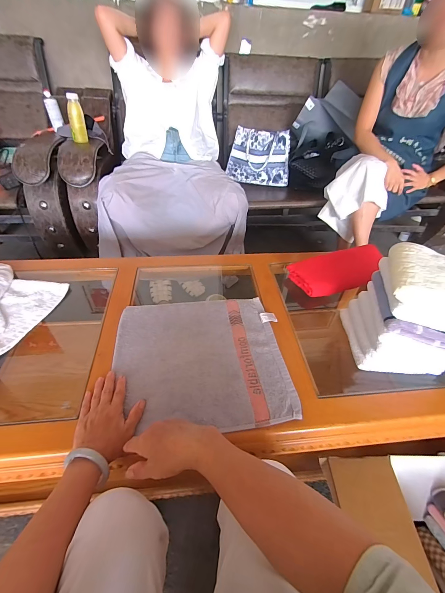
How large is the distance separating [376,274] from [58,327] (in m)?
1.07

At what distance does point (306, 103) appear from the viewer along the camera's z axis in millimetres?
1360

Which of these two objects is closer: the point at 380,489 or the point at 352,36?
the point at 380,489

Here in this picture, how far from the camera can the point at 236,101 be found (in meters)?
1.54

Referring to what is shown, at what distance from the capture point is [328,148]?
1.33 metres

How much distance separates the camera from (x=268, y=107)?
154.8 centimetres

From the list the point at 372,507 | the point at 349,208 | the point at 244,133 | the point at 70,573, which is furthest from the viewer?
the point at 244,133

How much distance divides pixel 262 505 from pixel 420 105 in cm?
141.6

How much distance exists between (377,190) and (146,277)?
103.1 centimetres

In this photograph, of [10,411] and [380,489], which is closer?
[380,489]

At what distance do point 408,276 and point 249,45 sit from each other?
1612mm

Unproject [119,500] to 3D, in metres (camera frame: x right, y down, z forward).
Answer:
(-0.132, 0.261, 0.352)

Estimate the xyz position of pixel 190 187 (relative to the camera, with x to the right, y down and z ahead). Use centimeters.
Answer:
(-14.1, -48.2, 121.4)

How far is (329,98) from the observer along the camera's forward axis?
1.43m

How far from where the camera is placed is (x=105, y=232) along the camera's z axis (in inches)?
44.55

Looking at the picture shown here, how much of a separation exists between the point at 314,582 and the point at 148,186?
1.21 m

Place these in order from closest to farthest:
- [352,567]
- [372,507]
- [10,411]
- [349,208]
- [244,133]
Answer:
[352,567], [372,507], [10,411], [349,208], [244,133]

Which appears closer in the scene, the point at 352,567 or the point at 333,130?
the point at 352,567

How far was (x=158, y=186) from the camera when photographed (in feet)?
3.83

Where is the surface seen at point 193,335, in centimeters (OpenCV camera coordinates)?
(-6.7, 9.0, 63.4)

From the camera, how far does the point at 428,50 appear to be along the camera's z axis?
0.97m

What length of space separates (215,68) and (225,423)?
5.151 ft

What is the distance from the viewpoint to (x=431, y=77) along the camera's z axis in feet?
3.31
